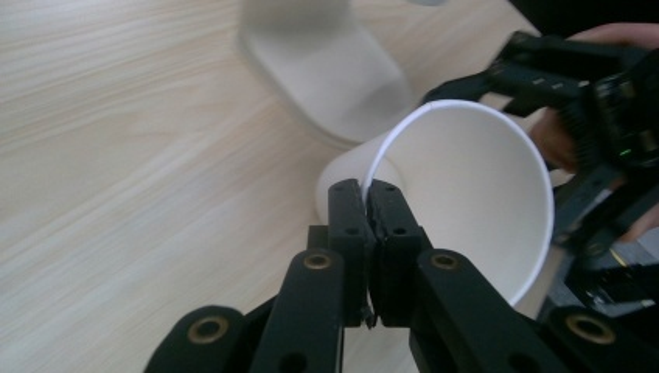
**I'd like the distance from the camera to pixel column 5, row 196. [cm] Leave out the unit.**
15

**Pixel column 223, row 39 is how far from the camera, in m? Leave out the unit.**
0.23

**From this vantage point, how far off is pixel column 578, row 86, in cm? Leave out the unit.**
18

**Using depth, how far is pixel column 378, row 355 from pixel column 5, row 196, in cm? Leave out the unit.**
20

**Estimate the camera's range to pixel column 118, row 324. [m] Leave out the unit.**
0.15

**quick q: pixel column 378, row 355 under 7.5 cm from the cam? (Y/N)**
N

